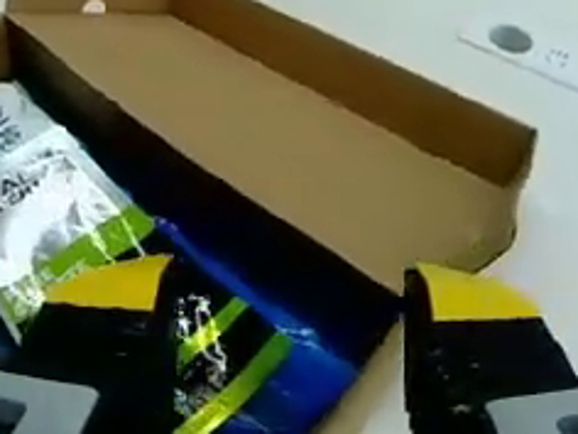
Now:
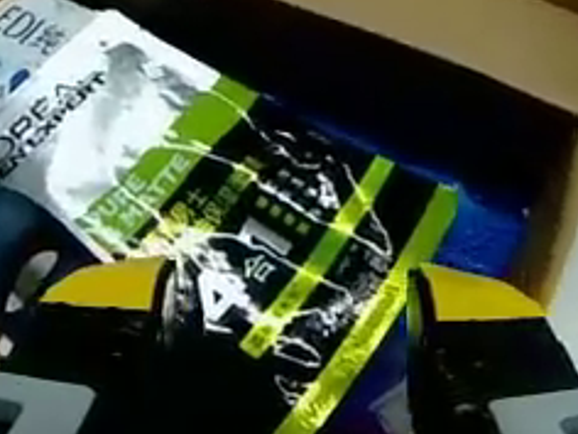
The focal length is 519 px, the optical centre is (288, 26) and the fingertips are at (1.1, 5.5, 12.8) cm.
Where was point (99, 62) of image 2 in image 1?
[41, 169]
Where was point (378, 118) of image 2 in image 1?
[253, 260]
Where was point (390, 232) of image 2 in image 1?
[228, 360]
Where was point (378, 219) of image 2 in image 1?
[221, 348]
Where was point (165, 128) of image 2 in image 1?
[78, 237]
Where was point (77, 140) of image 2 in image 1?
[10, 230]
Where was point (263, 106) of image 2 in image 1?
[156, 237]
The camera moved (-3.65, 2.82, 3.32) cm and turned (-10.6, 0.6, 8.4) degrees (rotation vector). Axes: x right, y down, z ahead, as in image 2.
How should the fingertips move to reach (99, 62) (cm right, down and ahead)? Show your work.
Match in image 1: (41, 169)
Lens distortion: too large to triangulate
Depth by eye ≈ 19.4 cm
Right of the camera ≈ -7.4 cm
Down from the camera ≈ 1.4 cm
From the fingertips = (right, down, depth) − fingertips = (-7.4, 1.4, 19.4) − (1.1, 5.5, 12.8) = (-8.5, -4.1, 6.6) cm
If I closed now, would that point be between the fingertips? no
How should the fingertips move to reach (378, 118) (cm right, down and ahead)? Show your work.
Match in image 1: (253, 260)
Lens distortion: large, but it mostly cancels out here
With the camera's turn undone = (253, 260) rotated by (10.6, -0.6, -8.4) degrees = (276, 155)
Disparity in x = 276 − 378 = -102 px
Pixels from centre = 276 − 288 = -12 px
Depth = (focal length × move right − pixels from centre × move ahead) / disparity = (519 × (-3.65) − (-12) × 3.32) / (-102) = (-1894.35 − (-39.84)) / (-102) = -1854.51 / (-102) = 18.2 cm
Right of the camera = (x − centre x) × depth / focal length = (378 − 288) × 18.2 / 519 = 3.2 cm
Down from the camera = (y − centre y) × depth / focal length = (118 − 26) × 18.2 / 519 = 3.2 cm
From the fingertips = (right, down, depth) − fingertips = (3.2, 3.2, 18.2) − (1.1, 5.5, 12.8) = (2.1, -2.3, 5.4) cm
If I closed now, would that point be between the fingertips? no
